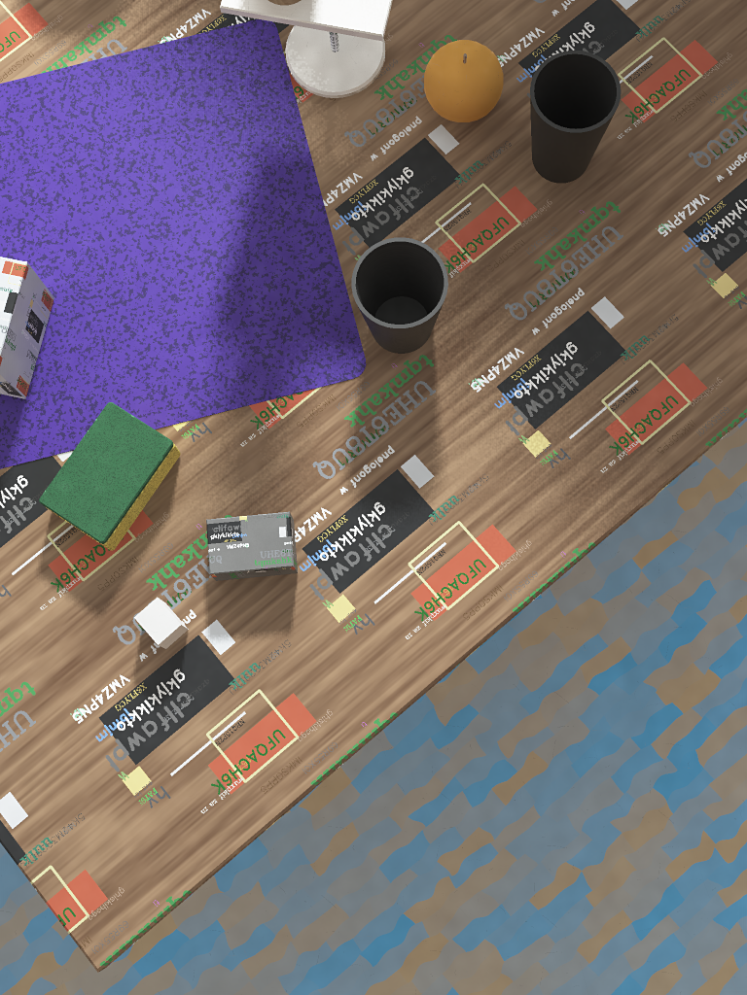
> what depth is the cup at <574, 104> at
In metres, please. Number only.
1.016
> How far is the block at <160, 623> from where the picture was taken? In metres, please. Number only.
0.954
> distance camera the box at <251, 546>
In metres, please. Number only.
0.961
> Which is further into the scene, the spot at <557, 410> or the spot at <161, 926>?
spot at <161, 926>
